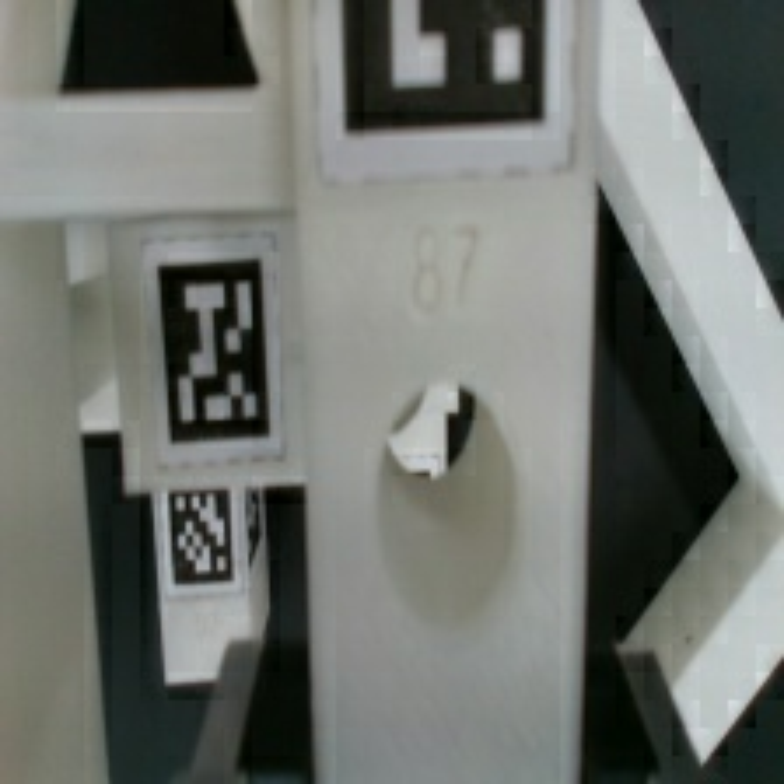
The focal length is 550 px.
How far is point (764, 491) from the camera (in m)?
0.196
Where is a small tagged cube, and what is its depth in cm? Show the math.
Location: (215, 337)
Endpoints: (155, 354), (277, 346)
Size in pixels = √((277 - 155)² + (354 - 346)²) = 122 px
Actual size ≈ 2.7 cm
Distance from the camera = focal length × actual size / size in pixels = 550 × 2.7 / 122 = 12.2 cm
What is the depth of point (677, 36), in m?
0.194
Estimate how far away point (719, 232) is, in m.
0.173
